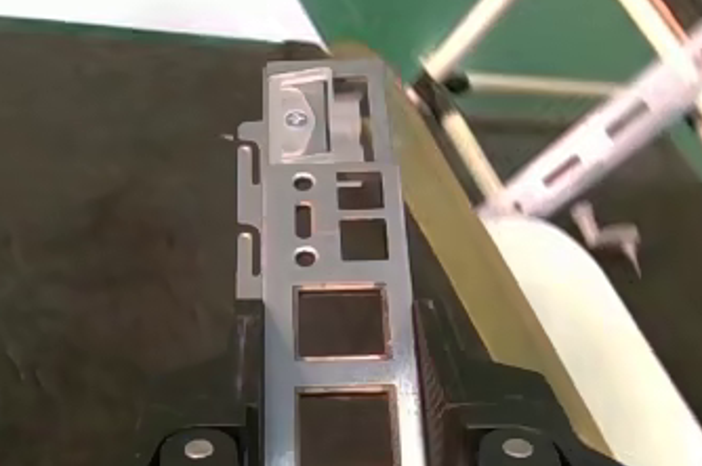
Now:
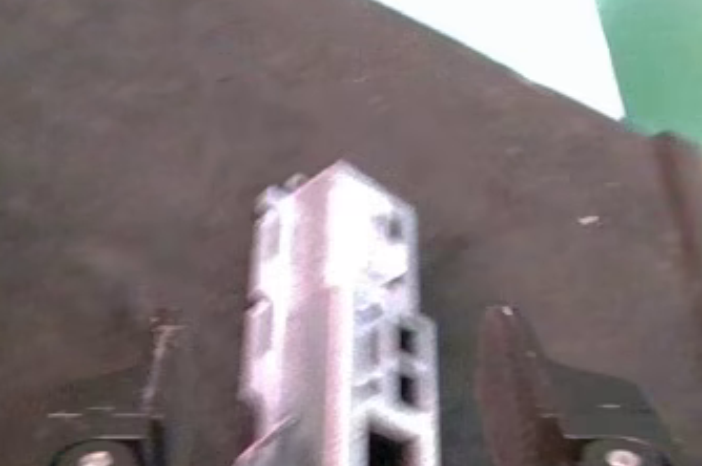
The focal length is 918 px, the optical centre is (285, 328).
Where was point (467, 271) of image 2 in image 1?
[123, 217]
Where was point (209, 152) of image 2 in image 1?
out of view
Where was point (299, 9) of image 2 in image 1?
out of view
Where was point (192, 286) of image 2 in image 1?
out of view
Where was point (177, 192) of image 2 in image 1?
out of view
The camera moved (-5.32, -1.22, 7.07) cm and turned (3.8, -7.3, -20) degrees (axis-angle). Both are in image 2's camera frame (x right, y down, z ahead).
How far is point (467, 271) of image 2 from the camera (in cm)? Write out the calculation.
In image 1: (123, 217)
Lens distortion: small
Without the rotation = (123, 217) rotated by (-3.8, 7.3, 20) degrees = (276, 250)
Disparity in x = 276 - 467 = -191 px
Pixels from centre = 276 - 285 = -9 px
Depth = (focal length * move right - pixels from centre * move ahead) / disparity = (918 * (-5.32) - (-9) * 7.07) / (-191) = (-4883.76 - (-63.63)) / (-191) = -4820.13 / (-191) = 25.2 cm
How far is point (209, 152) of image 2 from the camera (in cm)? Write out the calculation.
In image 1: out of view, so can't triangulate
Depth by eye: about 21.7 cm
